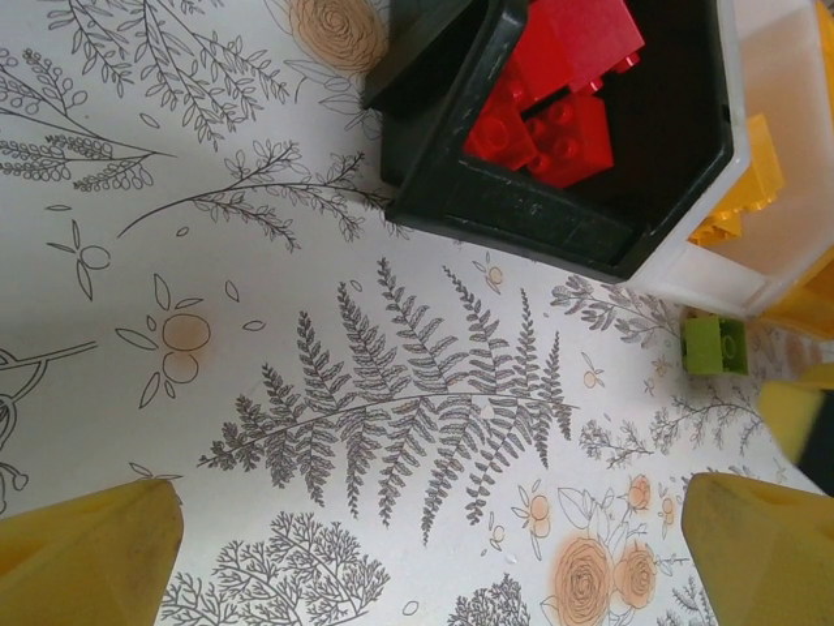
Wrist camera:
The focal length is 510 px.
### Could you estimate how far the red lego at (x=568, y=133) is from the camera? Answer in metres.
about 0.214 metres

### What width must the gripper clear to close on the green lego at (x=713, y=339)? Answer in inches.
about 1.5 inches

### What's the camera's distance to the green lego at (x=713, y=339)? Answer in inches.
about 11.0 inches

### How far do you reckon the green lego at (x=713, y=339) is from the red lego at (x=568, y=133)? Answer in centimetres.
about 14.9 centimetres

